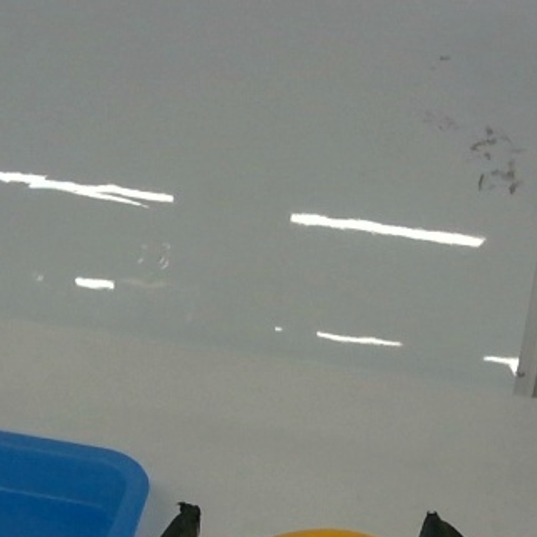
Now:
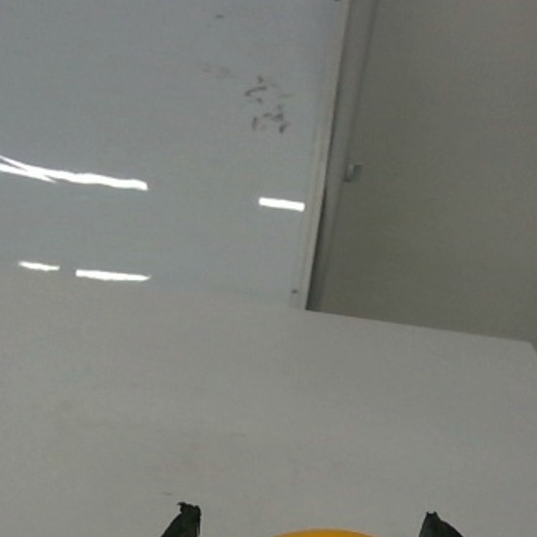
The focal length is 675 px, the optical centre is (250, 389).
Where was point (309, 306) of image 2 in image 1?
[536, 393]
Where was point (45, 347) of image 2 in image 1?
[293, 468]
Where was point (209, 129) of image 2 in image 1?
[428, 188]
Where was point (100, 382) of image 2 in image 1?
[382, 520]
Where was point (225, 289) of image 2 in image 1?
[440, 371]
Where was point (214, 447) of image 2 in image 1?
out of view
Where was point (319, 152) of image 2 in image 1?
out of view
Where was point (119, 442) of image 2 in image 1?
out of view
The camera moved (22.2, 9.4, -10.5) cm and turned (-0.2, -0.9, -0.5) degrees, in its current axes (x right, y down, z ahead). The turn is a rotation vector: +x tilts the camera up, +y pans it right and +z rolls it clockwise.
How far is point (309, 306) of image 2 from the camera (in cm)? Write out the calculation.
Match in image 1: (536, 393)
Lens distortion: small
Corrected for the turn = (536, 393) rotated by (0.2, 0.9, 0.5) degrees = (549, 393)
Parallax in x = 549 − 309 = 240 px
Pixels from centre = 549 − 250 = 299 px
Depth = (focal length × move right − pixels from centre × move ahead) / parallax = (675 × 22.2 − 299 × (-10.5)) / 240 = (14985 − (-3139.5)) / 240 = 18124.5 / 240 = 75.5 cm
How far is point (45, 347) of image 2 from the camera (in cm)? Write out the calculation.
Match in image 1: (293, 468)
Lens distortion: small
Corrected for the turn = (293, 468) rotated by (0.2, 0.9, 0.5) degrees = (303, 466)
Parallax in x = 303 − 45 = 258 px
Pixels from centre = 303 − 250 = 53 px
Depth = (focal length × move right − pixels from centre × move ahead) / parallax = (675 × 22.2 − 53 × (-10.5)) / 258 = (14985 − (-556.5)) / 258 = 15541.5 / 258 = 60.2 cm
